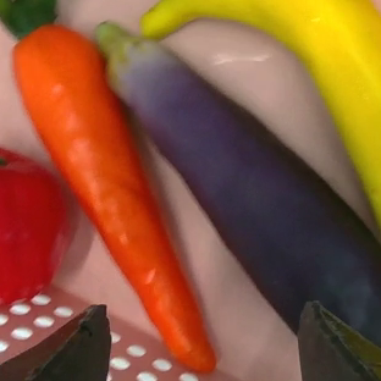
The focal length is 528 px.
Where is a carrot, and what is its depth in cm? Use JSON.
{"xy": [106, 184], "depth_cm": 22.4}
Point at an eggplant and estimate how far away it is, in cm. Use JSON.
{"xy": [264, 212], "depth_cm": 20.5}
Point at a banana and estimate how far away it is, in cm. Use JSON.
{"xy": [348, 88], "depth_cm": 19.1}
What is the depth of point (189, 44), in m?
0.246
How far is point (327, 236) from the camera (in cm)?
20.0
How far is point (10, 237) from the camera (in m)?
0.232
